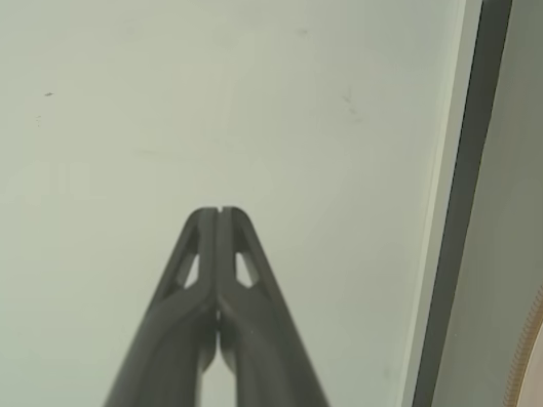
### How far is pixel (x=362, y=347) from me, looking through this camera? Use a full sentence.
The distance between the lens and pixel (x=362, y=347) is 87.6 cm.

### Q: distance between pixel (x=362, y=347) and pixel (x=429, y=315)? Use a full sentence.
The estimated distance from pixel (x=429, y=315) to pixel (x=362, y=347) is 12.4 cm.

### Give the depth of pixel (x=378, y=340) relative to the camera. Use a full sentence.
The distance between the lens and pixel (x=378, y=340) is 87.5 cm.

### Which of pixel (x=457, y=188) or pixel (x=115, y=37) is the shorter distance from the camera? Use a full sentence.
Measured from the camera, the closer of pixel (x=457, y=188) and pixel (x=115, y=37) is pixel (x=115, y=37).

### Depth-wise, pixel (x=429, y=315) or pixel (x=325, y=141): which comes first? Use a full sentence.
Comparing pixel (x=429, y=315) with pixel (x=325, y=141), the nearer to the camera is pixel (x=325, y=141).

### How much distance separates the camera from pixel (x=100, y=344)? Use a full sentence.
Relative to the camera, pixel (x=100, y=344) sits at a depth of 77.5 cm.

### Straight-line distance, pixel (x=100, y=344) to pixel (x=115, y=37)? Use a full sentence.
The vector from pixel (x=100, y=344) to pixel (x=115, y=37) has a length of 46.6 cm.

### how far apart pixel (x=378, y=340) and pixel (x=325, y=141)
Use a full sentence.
The segment joining pixel (x=378, y=340) and pixel (x=325, y=141) has a length of 38.1 cm.

